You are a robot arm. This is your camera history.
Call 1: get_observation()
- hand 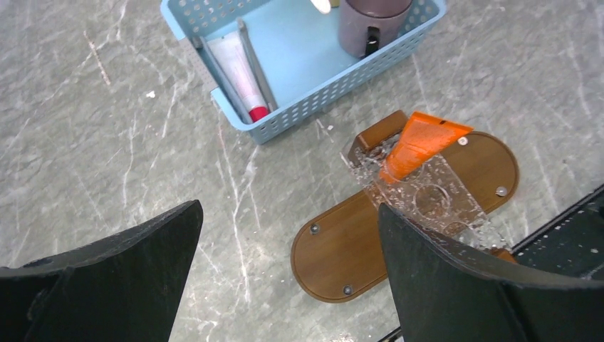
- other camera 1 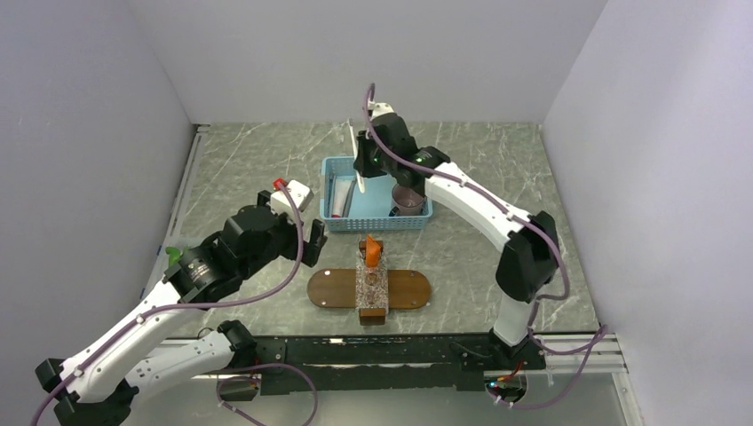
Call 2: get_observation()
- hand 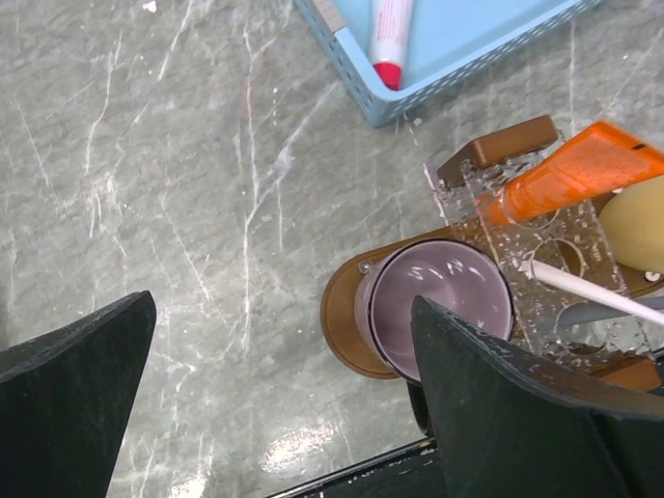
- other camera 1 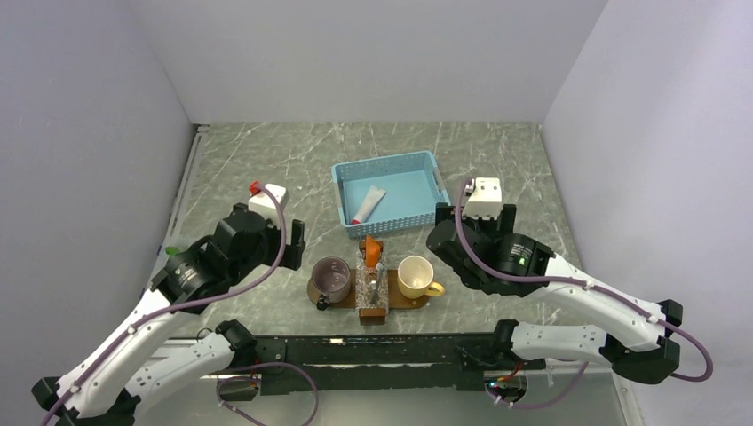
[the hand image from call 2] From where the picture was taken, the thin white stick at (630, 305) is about 26 cm away.
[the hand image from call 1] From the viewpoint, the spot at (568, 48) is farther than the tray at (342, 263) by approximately 9 cm.
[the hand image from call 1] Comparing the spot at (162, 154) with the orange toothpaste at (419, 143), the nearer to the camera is the orange toothpaste at (419, 143).
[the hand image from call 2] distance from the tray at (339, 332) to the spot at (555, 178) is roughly 18 cm
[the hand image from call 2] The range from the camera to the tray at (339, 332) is 35 cm.
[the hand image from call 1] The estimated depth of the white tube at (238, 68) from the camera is 42 cm.
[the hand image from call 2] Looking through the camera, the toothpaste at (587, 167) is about 24 cm away.
